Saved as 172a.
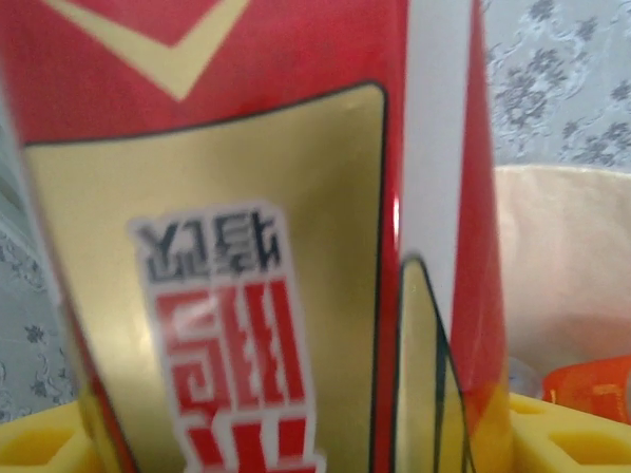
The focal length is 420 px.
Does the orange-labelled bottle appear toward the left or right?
Right.

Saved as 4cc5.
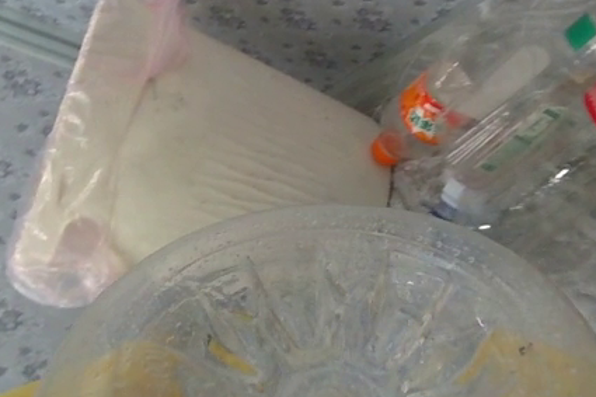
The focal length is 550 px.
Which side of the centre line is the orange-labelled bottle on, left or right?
Right.

